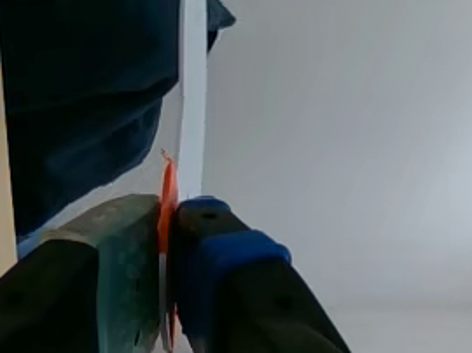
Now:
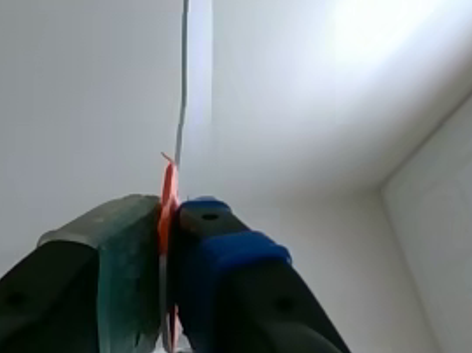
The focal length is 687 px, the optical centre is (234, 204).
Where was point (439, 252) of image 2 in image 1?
out of view
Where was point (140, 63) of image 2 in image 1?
[436, 148]
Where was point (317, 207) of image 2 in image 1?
out of view
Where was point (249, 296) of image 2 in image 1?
on the gripper
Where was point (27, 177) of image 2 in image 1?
[299, 237]
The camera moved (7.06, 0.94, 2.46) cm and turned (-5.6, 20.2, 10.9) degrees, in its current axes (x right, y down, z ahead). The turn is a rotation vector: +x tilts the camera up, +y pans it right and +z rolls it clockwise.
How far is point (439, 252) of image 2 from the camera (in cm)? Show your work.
In image 1: out of view, so can't triangulate
Depth by eye ≈ 248.1 cm
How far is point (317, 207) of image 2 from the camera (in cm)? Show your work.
In image 1: out of view, so can't triangulate
Depth by eye ≈ 275.4 cm
